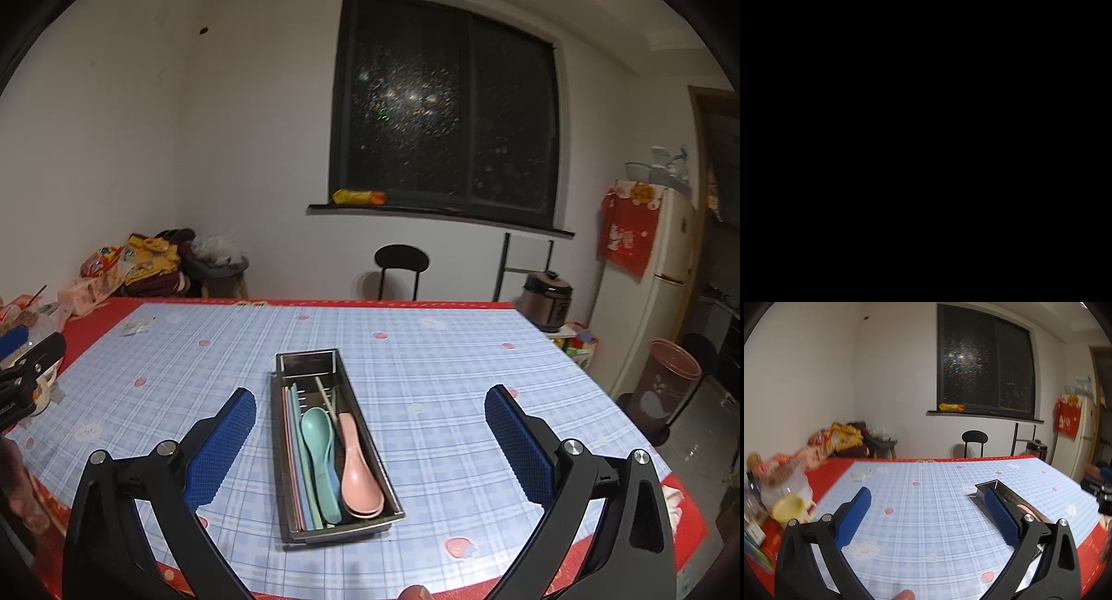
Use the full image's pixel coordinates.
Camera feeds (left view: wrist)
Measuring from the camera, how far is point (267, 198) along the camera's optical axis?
4.185 feet

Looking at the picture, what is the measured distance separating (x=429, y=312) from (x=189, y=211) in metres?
1.332

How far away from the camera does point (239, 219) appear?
1.293 meters

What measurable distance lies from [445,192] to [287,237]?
0.877 m

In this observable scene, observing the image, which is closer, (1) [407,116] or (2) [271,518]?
(2) [271,518]

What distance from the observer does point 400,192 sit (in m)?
1.425

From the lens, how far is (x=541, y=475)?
0.191 ft

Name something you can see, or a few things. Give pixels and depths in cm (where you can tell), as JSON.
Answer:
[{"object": "bin", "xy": [666, 383]}, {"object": "blue checked tablecloth", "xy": [462, 393], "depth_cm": 41.0}, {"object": "black chair", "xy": [401, 264], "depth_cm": 126.0}, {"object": "rice cooker", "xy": [548, 300], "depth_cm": 118.8}, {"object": "teal spoon", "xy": [317, 429], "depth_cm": 30.9}, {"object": "pink spoon", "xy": [359, 481], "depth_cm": 23.8}]

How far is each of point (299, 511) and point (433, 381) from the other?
0.295 metres

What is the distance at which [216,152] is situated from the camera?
1.149 m

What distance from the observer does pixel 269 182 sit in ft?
4.085

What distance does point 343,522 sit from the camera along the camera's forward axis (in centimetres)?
20.7

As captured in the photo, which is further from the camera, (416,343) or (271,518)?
(416,343)

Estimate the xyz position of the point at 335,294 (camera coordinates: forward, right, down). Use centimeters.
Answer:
(149.1, -17.1, -6.5)

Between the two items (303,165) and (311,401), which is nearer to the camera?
(311,401)

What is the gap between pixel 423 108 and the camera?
1248 millimetres

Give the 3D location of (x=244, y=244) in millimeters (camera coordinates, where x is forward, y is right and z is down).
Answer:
(1338, -633, -319)

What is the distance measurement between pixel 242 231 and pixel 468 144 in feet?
4.325
